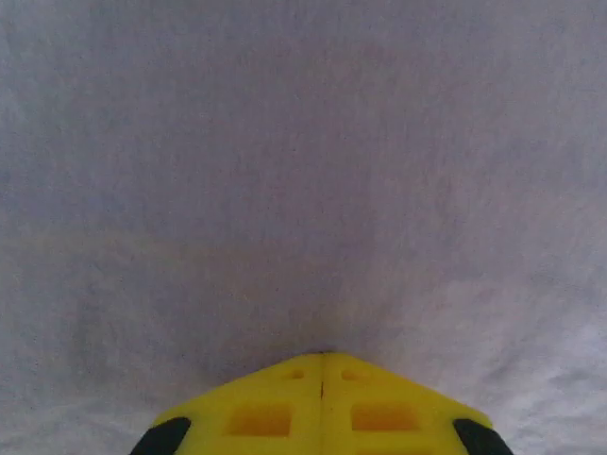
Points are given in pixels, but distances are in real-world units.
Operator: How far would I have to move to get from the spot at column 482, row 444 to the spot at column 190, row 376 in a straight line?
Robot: 5.8 centimeters
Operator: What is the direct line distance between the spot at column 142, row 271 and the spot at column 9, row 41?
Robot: 4.4 centimeters
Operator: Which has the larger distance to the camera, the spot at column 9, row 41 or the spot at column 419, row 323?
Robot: the spot at column 419, row 323
